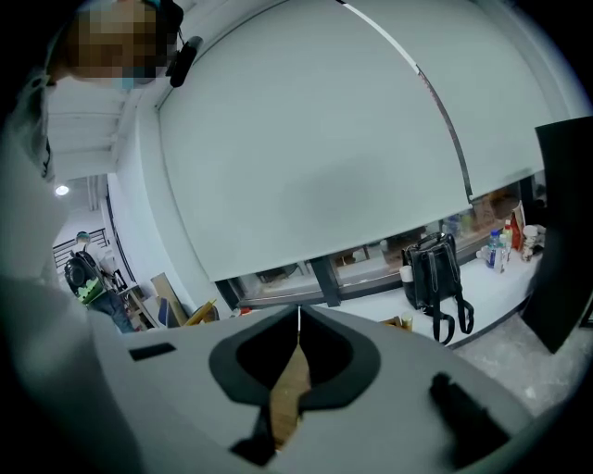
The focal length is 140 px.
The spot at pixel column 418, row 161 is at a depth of 17 inches.
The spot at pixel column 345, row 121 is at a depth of 19 inches.
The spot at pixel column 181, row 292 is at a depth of 35 inches.
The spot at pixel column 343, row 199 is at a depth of 23 inches.
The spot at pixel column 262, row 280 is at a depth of 54 inches.
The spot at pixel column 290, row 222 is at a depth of 26 inches.
